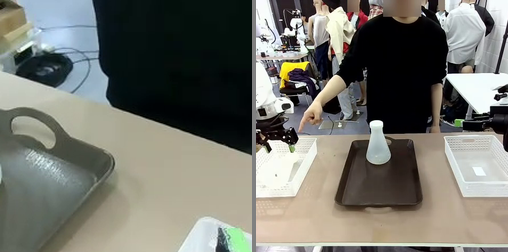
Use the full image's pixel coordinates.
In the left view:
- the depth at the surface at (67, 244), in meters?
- The surface at (67, 244) sits about 0.413 m away.
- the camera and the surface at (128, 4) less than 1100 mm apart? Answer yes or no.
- Yes
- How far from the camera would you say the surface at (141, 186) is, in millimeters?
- Roughly 467 mm from the viewpoint.
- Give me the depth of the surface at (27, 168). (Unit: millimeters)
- Close to 498 mm.
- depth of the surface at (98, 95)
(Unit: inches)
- 84.2 in, roughly.
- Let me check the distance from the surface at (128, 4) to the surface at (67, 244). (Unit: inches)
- I get 12.8 in.
